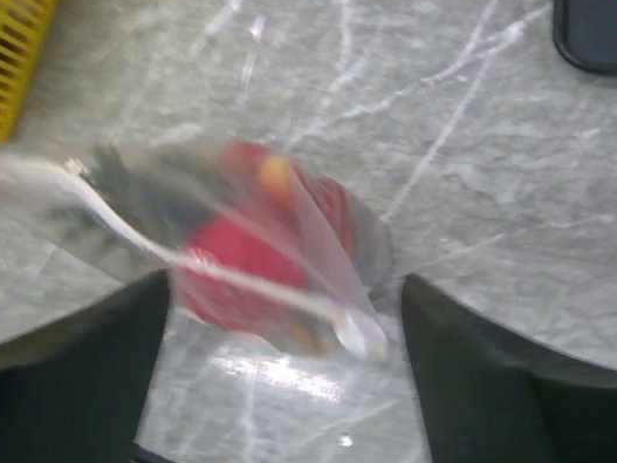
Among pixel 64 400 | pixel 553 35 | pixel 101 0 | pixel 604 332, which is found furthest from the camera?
pixel 101 0

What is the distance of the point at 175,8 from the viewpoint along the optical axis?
47.9cm

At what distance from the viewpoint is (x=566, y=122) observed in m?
0.358

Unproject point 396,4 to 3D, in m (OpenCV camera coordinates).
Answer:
(0.078, -0.203, 0.409)

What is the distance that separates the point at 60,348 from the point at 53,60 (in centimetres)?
54.8

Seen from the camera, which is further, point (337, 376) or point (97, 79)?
point (97, 79)

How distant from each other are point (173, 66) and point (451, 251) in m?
0.330

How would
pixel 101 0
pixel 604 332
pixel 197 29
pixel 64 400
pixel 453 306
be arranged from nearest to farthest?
1. pixel 64 400
2. pixel 453 306
3. pixel 604 332
4. pixel 197 29
5. pixel 101 0

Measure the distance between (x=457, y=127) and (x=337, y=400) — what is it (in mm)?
246

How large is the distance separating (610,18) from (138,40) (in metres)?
0.439

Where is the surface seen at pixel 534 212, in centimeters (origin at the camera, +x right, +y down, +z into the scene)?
(17.4, -1.5, 35.7)

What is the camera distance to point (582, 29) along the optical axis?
354 millimetres

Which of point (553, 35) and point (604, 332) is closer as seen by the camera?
point (604, 332)

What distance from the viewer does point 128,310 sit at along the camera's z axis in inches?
4.45

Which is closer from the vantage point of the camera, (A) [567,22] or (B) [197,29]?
(A) [567,22]

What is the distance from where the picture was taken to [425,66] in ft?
1.295

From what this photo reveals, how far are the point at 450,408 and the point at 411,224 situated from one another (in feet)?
0.956

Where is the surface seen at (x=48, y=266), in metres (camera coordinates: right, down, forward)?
(-0.280, 0.038, 0.486)

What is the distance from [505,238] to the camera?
1.183 ft

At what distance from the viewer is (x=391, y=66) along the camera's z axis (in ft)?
1.324

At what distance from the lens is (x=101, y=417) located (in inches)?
3.85

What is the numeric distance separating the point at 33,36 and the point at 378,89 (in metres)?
0.398

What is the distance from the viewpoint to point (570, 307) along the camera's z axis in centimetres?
34.2
